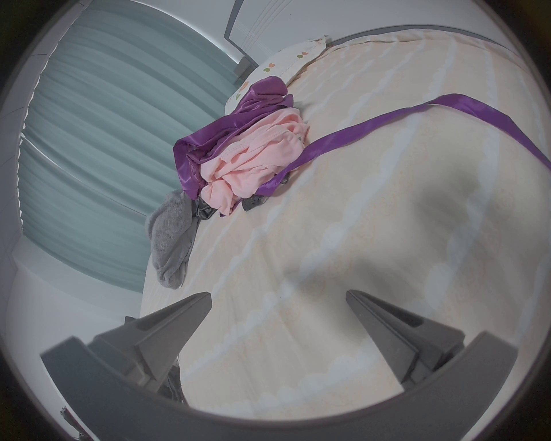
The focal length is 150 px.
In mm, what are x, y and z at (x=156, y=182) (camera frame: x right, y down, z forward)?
(-1137, -364, 1167)

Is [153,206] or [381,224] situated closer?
[381,224]

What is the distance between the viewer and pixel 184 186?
0.243m

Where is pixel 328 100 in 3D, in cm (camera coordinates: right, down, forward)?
(8.3, -18.6, 18.5)

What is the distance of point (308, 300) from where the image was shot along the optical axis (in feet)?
0.350

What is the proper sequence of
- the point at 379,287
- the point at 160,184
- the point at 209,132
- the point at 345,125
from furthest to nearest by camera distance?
1. the point at 160,184
2. the point at 209,132
3. the point at 345,125
4. the point at 379,287

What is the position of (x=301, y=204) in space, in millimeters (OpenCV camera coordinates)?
(27, -17, 151)

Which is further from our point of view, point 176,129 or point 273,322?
point 176,129

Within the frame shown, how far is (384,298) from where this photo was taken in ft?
0.236

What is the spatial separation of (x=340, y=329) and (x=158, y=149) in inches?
62.75

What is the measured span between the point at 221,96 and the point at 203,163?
1.347 meters

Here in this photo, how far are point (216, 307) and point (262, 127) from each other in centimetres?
25.7

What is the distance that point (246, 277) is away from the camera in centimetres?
16.4

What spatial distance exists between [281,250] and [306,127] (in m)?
0.166

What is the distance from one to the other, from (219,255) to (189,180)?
0.470ft

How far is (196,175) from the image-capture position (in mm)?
224

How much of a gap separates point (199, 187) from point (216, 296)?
0.189 meters

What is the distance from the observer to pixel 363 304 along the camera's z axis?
6.7cm

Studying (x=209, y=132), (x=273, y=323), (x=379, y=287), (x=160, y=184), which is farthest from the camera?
(x=160, y=184)

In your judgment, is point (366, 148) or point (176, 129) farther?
point (176, 129)

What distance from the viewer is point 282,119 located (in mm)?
178

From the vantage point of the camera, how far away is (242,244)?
195 mm

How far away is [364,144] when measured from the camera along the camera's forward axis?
124 mm
